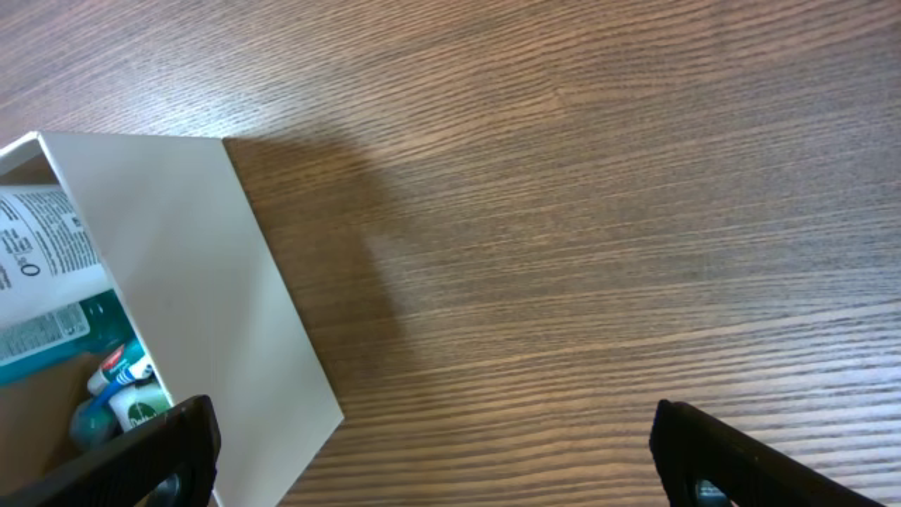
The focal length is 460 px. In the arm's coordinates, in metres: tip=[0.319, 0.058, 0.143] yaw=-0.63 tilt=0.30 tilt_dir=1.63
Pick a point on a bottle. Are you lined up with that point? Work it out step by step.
Bottle: at (82, 328)
Where the gripper would land: (503, 261)
Error right in the image: about -0.232 m
Error up in the image: about -0.042 m
Image right, in the arm's axes = (cos(yaw), sin(yaw)) = (cos(-0.63), sin(-0.63)) = (0.808, -0.589)
Image up, in the arm's axes = (-sin(yaw), cos(yaw)) = (0.589, 0.808)
Move = error right * image right + error up * image up = -0.232 * (0.808, -0.589) + (-0.042) * (0.589, 0.808) = (-0.212, 0.103) m
Target = tip + move = (0.319, 0.058) + (-0.212, 0.103) = (0.107, 0.161) m
Distance to move = sqrt((-0.212)^2 + 0.103^2) = 0.236 m
Lined up (within 0.02 m)? 0.236 >= 0.02, so no
